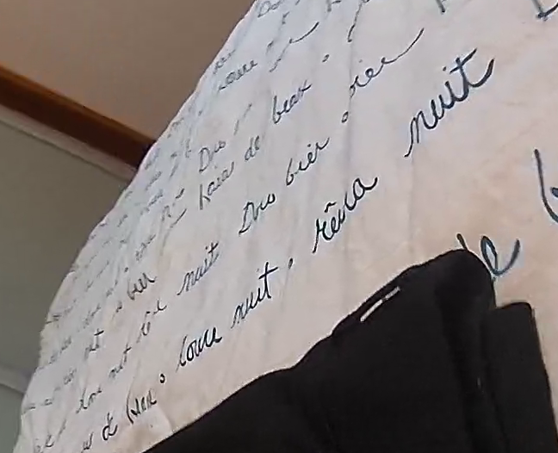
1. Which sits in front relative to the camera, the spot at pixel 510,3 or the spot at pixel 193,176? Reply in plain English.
Of the spot at pixel 510,3 and the spot at pixel 193,176, the one in front from the camera's view is the spot at pixel 510,3.
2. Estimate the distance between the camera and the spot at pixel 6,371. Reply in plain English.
The scene depth at the spot at pixel 6,371 is 1108 mm.
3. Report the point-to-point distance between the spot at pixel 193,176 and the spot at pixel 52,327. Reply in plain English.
Taking depth into account, the spot at pixel 193,176 and the spot at pixel 52,327 are 411 mm apart.
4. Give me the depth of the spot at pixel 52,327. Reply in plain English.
From where the picture was taken, the spot at pixel 52,327 is about 787 mm away.
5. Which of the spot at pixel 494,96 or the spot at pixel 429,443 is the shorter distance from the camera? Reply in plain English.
Comparing the spot at pixel 494,96 with the spot at pixel 429,443, the nearer to the camera is the spot at pixel 429,443.
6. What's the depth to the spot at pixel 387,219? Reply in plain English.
In this image, the depth of the spot at pixel 387,219 is roughly 210 mm.
